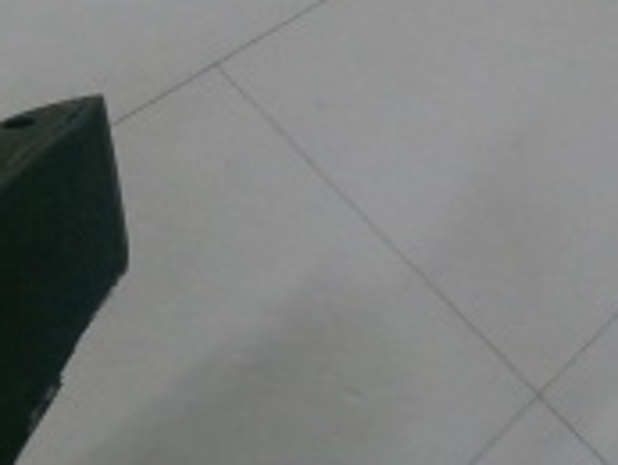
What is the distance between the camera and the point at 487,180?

0.155 metres

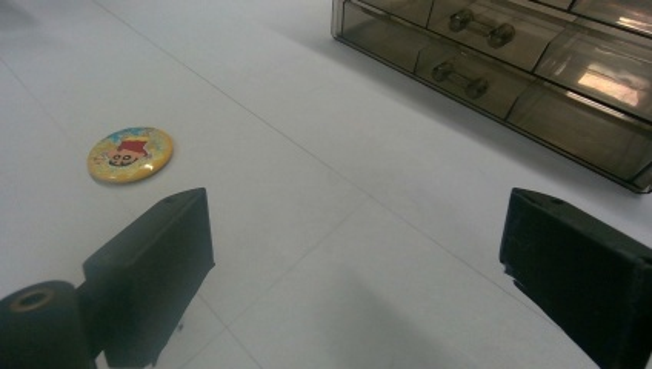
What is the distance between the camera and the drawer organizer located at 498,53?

0.192 metres

